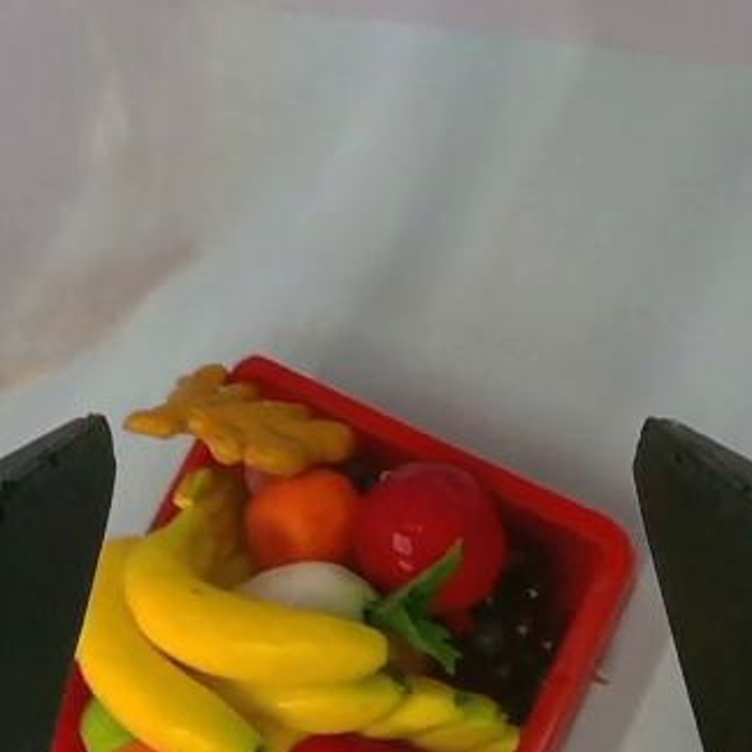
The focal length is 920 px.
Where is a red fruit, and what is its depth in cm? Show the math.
Pixel: (425, 509)
Endpoints: (360, 502), (500, 565)
Span in pixels = √((500 − 360)² + (565 − 502)²) = 154 px
Real span ≈ 7.7 cm
Distance from the camera = focal length × real span / span in pixels = 920 × 7.7 / 154 = 46.0 cm
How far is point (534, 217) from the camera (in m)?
0.64
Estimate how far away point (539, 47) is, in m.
0.70
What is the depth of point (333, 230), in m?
0.73
